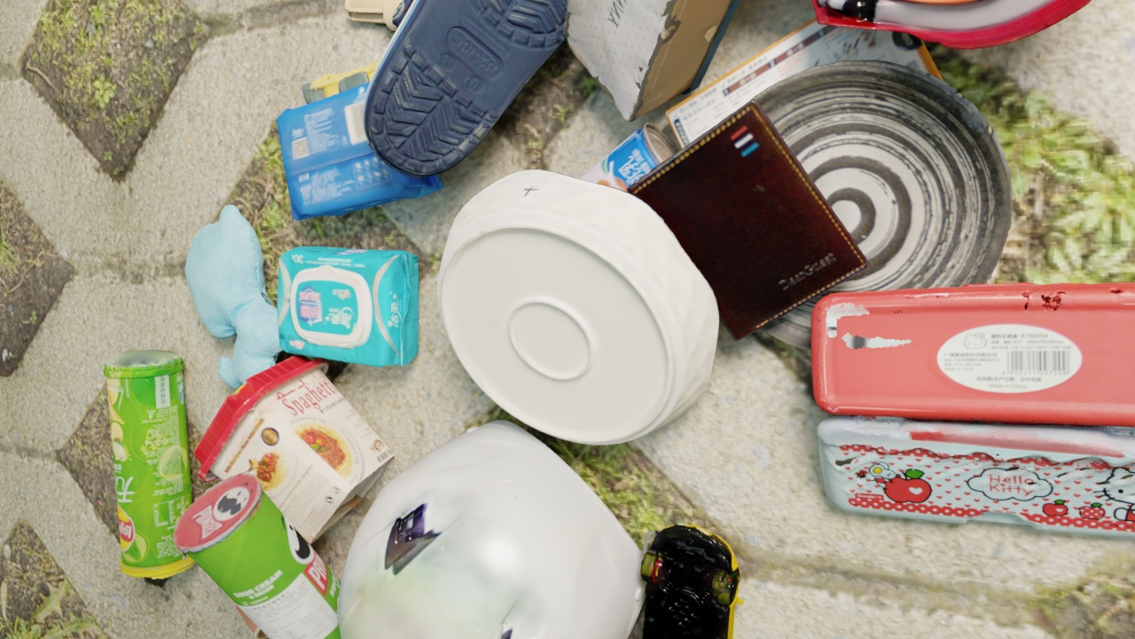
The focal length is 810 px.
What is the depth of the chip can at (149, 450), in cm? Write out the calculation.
Edge pixels: (143, 350), (157, 579)
Physical size across the line of sight ≈ 22.8 cm
Size in pixels = sqrt((157 - 143)^2 + (579 - 350)^2) = 229 px
Distance from the camera = focal length * physical size / size in pixels = 810 * 22.8 / 229 = 80.6 cm
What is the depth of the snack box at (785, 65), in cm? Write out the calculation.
Edge pixels: (666, 117), (925, 47)
Physical size across the line of sight ≈ 16.7 cm
Size in pixels = sqrt((925 - 666)^2 + (117 - 47)^2) = 268 px
Distance from the camera = focal length * physical size / size in pixels = 810 * 16.7 / 268 = 50.5 cm
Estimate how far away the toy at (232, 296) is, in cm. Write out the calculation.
Edge pixels: (224, 206), (265, 369)
Physical size across the line of sight ≈ 15.4 cm
Size in pixels = sqrt((265 - 224)^2 + (369 - 206)^2) = 168 px
Distance from the camera = focal length * physical size / size in pixels = 810 * 15.4 / 168 = 74.2 cm
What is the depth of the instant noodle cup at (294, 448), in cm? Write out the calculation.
Edge pixels: (199, 478), (327, 364)
Physical size across the line of sight ≈ 14.6 cm
Size in pixels = sqrt((327 - 199)^2 + (478 - 364)^2) = 171 px
Distance from the camera = focal length * physical size / size in pixels = 810 * 14.6 / 171 = 69.2 cm
